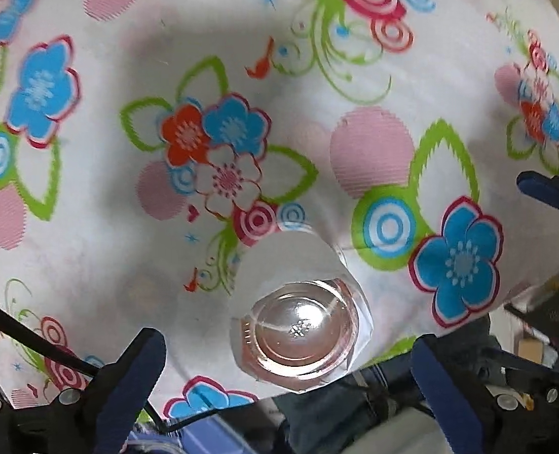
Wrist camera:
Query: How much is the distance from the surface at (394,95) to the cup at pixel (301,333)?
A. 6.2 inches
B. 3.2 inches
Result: A
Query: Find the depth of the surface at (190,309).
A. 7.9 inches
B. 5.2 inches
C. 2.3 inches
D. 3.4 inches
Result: A
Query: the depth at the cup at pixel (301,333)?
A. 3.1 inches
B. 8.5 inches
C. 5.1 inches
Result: C
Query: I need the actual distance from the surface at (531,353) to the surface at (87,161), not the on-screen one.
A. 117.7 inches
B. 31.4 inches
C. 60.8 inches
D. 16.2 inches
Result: C
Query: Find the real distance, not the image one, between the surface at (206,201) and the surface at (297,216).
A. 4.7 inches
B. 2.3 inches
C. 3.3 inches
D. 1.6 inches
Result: B
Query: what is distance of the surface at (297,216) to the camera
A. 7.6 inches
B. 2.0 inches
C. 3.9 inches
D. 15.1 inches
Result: A
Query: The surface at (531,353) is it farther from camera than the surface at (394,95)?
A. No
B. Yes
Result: B
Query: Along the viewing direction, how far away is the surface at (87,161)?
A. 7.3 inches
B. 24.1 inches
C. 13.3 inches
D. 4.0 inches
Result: A
